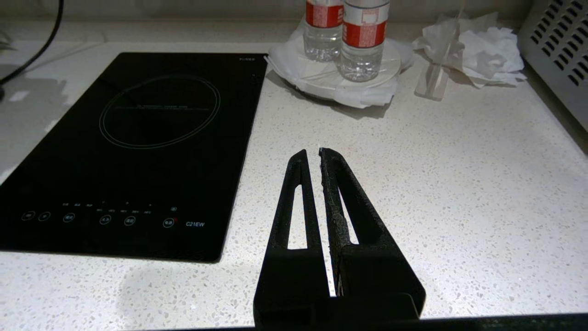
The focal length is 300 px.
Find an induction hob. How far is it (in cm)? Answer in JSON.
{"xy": [119, 190], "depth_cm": 37.3}
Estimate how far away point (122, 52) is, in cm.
60.7
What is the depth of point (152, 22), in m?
0.617
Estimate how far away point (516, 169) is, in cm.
38.8
